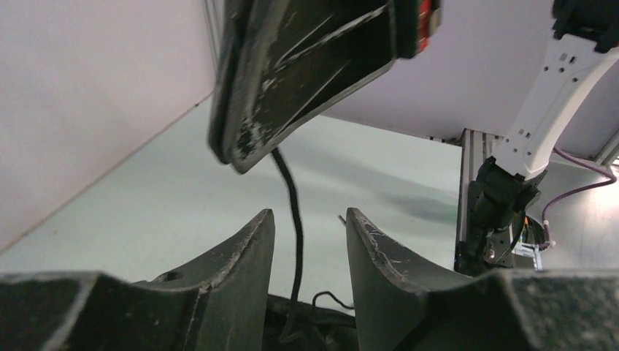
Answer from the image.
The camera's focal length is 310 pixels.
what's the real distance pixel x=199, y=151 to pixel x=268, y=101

approx. 67.3 centimetres

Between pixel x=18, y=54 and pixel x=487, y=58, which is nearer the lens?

pixel x=18, y=54

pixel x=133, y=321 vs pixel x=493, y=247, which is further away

pixel x=493, y=247

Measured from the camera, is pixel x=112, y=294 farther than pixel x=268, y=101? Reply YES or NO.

NO

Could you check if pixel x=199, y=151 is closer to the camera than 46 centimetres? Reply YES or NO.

NO

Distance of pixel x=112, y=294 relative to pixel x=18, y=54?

approx. 65.6 centimetres

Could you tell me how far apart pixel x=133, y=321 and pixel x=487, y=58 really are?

approx. 82.3 centimetres

